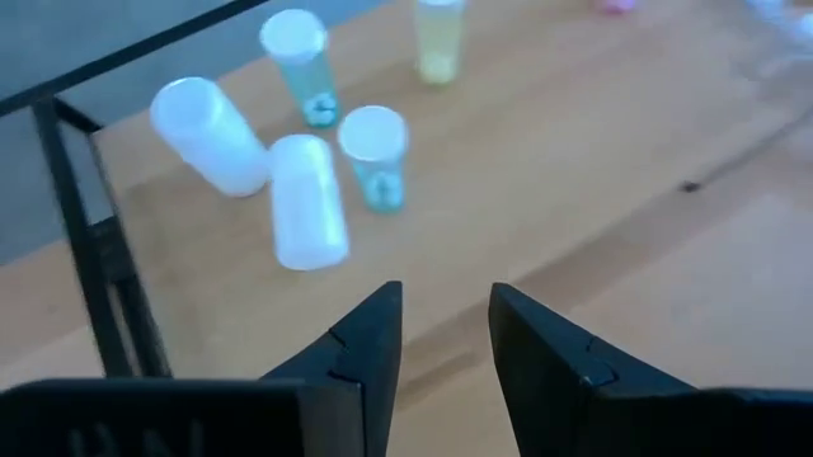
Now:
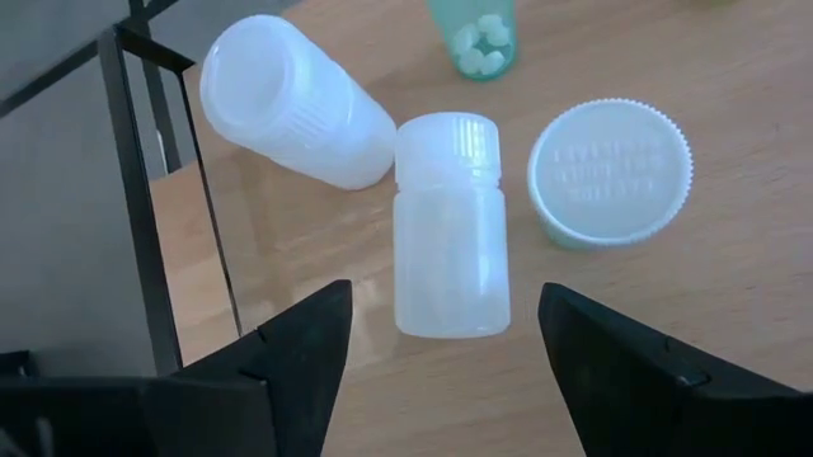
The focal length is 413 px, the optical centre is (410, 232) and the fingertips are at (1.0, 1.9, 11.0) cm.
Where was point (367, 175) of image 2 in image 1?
[252, 185]
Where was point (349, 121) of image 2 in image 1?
[243, 144]
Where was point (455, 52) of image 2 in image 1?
[304, 113]
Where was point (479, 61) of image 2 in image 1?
[319, 117]
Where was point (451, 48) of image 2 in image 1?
[302, 111]
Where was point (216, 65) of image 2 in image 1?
[163, 104]
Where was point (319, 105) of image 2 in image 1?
[227, 129]
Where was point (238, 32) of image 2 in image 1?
[178, 87]
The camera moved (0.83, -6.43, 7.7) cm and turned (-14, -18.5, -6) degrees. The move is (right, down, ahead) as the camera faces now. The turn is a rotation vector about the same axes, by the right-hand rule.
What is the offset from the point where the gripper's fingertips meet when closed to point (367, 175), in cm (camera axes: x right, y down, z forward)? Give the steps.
In image 1: (252, 185)
Lens distortion: small
With the camera's turn undone = (252, 185) rotated by (14, 18.5, 6) degrees = (399, 74)
Disparity in y = 74 - 175 = -101 px
Pixels from centre = 74 - 232 = -158 px
Depth = (focal length * move down - pixels from centre * move ahead) / disparity = (413 * (-6.43) - (-158) * 7.7) / (-101) = (-2655.59 - (-1216.6)) / (-101) = -1438.99 / (-101) = 14.2 cm
Right of the camera = (x - centre x) * depth / focal length = (367 - 410) * 14.2 / 413 = -1.5 cm
Down from the camera = (y - centre y) * depth / focal length = (175 - 232) * 14.2 / 413 = -2.0 cm
Offset = (right, down, depth) - fingertips = (-1.5, -2.0, 14.2) - (1.0, 1.9, 11.0) = (-2.5, -3.9, 3.2) cm
Between the fingers? no
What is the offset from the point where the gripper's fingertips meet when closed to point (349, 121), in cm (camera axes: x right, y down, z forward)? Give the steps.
In image 1: (243, 144)
Lens distortion: small
With the camera's turn undone = (243, 144) rotated by (14, 18.5, 6) degrees = (392, 30)
Disparity in y = 30 - 121 = -91 px
Pixels from centre = 30 - 232 = -202 px
Depth = (focal length * move down - pixels from centre * move ahead) / disparity = (413 * (-6.43) - (-202) * 7.7) / (-91) = (-2655.59 - (-1555.4)) / (-91) = -1100.19 / (-91) = 12.1 cm
Right of the camera = (x - centre x) * depth / focal length = (349 - 410) * 12.1 / 413 = -1.8 cm
Down from the camera = (y - centre y) * depth / focal length = (121 - 232) * 12.1 / 413 = -3.3 cm
Offset = (right, down, depth) - fingertips = (-1.8, -3.3, 12.1) - (1.0, 1.9, 11.0) = (-2.8, -5.2, 1.1) cm
Between the fingers? no
